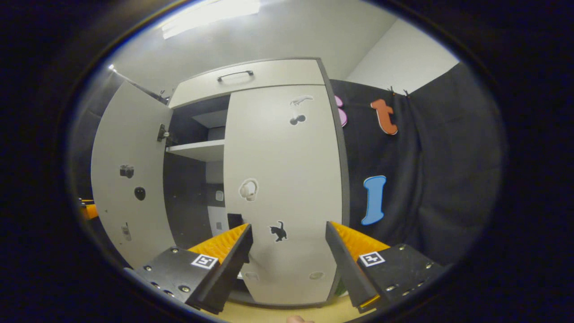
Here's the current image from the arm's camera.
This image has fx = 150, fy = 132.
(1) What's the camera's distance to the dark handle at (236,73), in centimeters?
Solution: It's roughly 32.8 centimeters from the lens.
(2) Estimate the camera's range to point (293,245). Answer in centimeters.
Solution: The camera is 26.8 centimeters from point (293,245).
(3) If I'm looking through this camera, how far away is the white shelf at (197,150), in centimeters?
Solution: Depth: 36.0 centimeters.
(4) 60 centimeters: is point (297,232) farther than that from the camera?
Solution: no
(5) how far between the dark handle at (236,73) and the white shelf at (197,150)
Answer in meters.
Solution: roughly 0.284 meters
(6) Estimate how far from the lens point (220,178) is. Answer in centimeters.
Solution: Somewhere near 56.0 centimeters.
